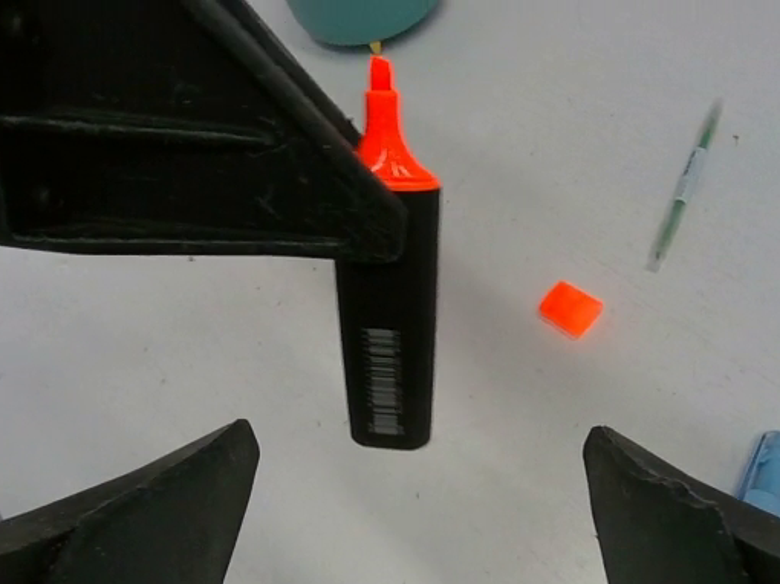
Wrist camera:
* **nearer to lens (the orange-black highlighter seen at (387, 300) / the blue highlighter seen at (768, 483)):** orange-black highlighter
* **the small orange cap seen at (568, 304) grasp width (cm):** 3
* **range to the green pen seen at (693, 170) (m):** 0.40
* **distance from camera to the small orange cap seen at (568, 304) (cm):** 37
